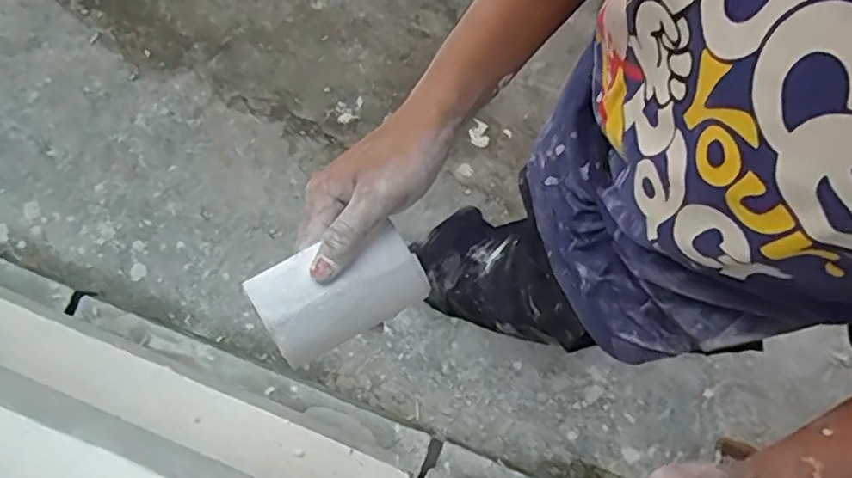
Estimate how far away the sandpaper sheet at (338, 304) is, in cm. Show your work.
Edges: (265, 329), (409, 249)
Real size ~ 10.6 cm
Apparent size = sqrt((409 - 265)**2 + (329 - 249)**2) = 165 px
Focal length ~ 620 px
Distance = focal length * real size / apparent size = 620 * 10.6 / 165 = 39.8 cm
